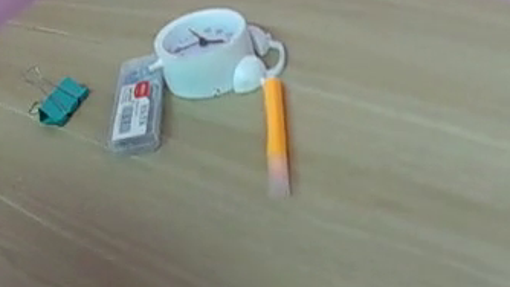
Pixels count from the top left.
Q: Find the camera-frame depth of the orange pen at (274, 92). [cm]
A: I'd say 52.7 centimetres.
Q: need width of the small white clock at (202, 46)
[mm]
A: 117 millimetres, roughly.
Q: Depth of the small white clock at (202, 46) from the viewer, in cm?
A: It's about 57.3 centimetres away.
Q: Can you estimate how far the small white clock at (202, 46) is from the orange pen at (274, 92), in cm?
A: It's about 8.7 centimetres.
